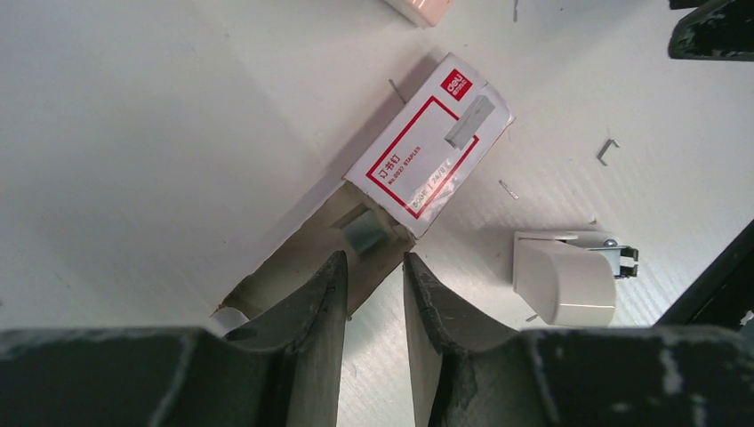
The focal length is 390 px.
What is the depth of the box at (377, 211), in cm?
15.2
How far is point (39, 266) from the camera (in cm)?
12.9
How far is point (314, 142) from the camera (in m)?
0.153
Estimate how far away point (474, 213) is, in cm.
17.2
